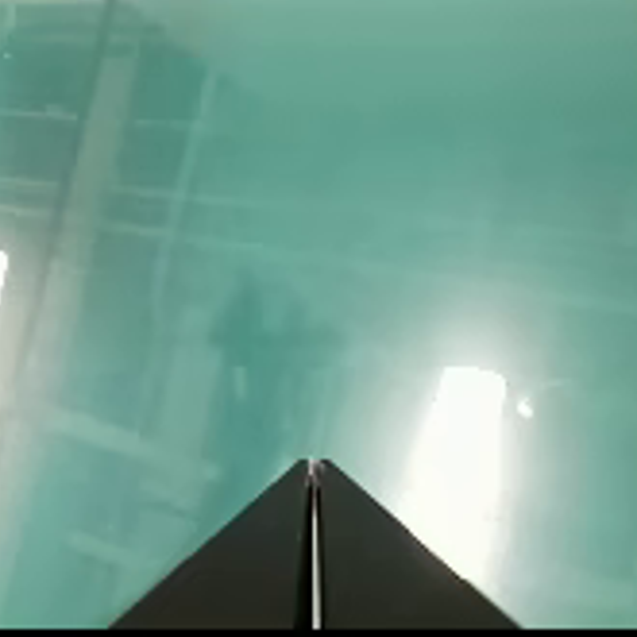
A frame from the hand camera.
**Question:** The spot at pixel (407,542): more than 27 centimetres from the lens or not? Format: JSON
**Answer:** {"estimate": false}

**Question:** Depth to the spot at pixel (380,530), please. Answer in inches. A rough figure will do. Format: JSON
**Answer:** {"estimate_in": 5}

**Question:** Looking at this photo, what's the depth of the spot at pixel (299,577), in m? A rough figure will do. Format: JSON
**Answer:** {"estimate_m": 0.13}

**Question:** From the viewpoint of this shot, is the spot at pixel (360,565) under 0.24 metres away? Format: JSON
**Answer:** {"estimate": true}

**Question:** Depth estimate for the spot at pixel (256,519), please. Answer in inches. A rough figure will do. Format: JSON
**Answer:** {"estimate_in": 5}

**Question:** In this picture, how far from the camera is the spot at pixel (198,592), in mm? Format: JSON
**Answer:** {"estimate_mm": 110}

